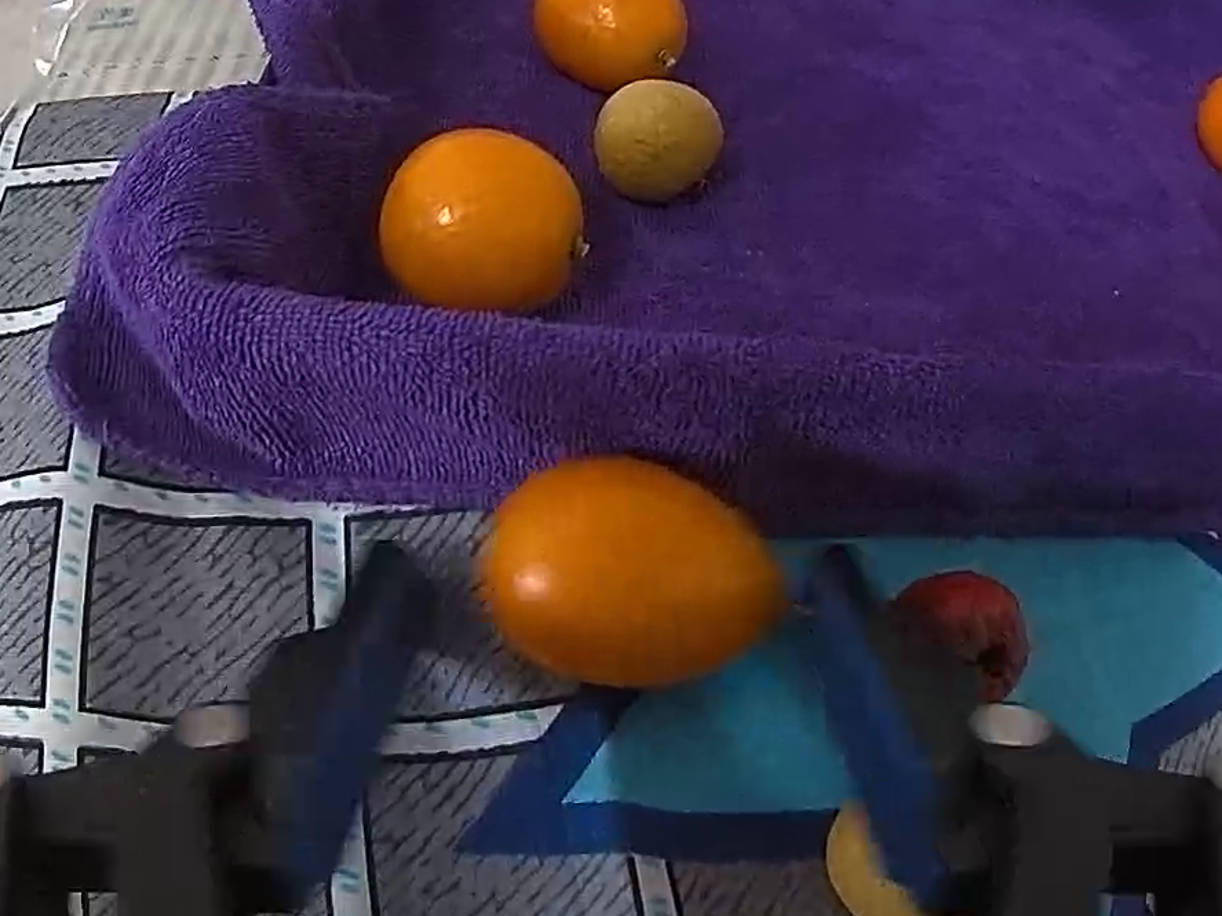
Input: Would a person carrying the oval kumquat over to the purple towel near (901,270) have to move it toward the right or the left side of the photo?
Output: right
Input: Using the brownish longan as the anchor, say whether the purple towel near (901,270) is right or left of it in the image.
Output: right
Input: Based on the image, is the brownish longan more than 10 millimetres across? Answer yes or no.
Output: Yes
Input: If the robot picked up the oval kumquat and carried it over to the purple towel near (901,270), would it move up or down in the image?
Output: up
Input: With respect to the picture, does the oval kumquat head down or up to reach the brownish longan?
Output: up
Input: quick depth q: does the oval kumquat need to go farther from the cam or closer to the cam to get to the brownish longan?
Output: farther
